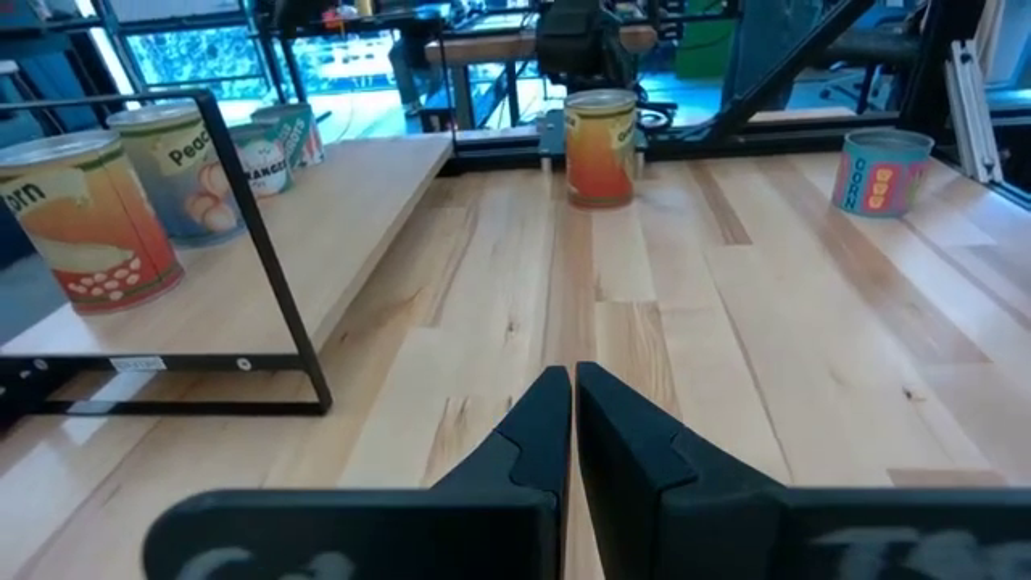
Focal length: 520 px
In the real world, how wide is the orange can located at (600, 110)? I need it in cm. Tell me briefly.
6.3 centimeters
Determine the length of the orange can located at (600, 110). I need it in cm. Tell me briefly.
around 10.5 centimeters
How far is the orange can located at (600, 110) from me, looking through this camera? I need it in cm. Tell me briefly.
Maybe 46.4 centimeters.
